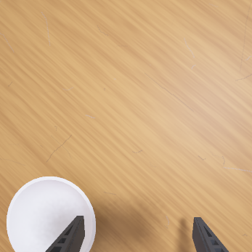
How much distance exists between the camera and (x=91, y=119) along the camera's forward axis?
0.712ft

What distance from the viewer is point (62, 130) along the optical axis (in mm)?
222

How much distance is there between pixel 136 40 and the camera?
8.46 inches

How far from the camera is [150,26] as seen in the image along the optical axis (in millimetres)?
213

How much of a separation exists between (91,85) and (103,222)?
0.129 meters

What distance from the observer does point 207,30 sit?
0.662ft

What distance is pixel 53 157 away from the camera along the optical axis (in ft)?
0.726

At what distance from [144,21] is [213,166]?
0.482 ft

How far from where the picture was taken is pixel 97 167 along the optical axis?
0.211 m

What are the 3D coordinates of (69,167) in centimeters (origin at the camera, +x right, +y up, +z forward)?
(-5.3, -4.1, 21.7)

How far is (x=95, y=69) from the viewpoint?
8.69 inches

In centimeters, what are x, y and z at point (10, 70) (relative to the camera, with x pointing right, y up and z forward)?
(-11.5, 5.4, 24.0)

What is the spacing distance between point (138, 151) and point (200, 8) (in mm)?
140
